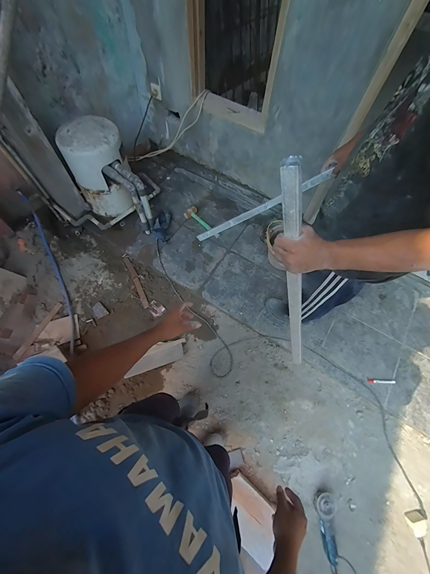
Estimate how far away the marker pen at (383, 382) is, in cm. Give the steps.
Edge pixels: (366, 381), (396, 382)
True size across the line of sight ~ 16.0 cm
Size in pixels = sqrt((396 - 366)**2 + (382 - 381)**2) = 30 px
Focal length ~ 240 px
Depth = focal length * true size / size in pixels = 240 * 16.0 / 30 = 128.0 cm
